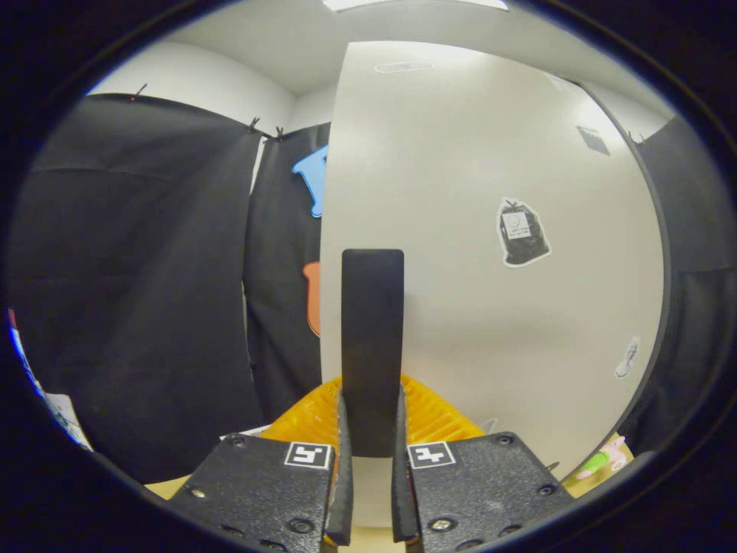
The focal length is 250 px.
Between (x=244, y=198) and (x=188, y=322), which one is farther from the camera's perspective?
(x=244, y=198)

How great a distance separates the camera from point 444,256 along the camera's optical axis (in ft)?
0.469

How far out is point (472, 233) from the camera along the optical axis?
14.0cm

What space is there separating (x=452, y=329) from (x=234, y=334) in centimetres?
78.5

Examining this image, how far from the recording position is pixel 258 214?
2.773 feet

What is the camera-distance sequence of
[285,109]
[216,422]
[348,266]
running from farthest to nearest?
1. [285,109]
2. [216,422]
3. [348,266]

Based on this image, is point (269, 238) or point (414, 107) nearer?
point (414, 107)

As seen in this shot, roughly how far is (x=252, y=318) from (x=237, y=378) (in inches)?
10.03

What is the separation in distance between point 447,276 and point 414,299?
26 mm

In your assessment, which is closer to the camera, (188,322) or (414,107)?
(414,107)

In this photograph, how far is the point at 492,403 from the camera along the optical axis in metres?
0.136

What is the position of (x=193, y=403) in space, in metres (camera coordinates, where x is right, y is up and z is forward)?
(-0.584, -0.472, 0.551)

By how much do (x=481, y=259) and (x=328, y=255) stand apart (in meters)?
0.096

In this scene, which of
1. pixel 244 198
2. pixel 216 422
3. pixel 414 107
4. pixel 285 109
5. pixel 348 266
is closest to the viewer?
pixel 348 266

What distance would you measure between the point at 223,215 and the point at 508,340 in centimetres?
91.8

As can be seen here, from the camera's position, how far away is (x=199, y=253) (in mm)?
682

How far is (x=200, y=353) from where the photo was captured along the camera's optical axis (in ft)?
2.008

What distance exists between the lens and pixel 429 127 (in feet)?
0.489

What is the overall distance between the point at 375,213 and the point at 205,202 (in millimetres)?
849

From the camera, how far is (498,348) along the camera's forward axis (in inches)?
5.27

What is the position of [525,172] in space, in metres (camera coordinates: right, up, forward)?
(0.111, 0.085, 0.134)

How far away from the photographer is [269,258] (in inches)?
32.79

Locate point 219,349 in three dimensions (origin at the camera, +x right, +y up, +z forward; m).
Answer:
(-0.471, -0.258, 0.639)
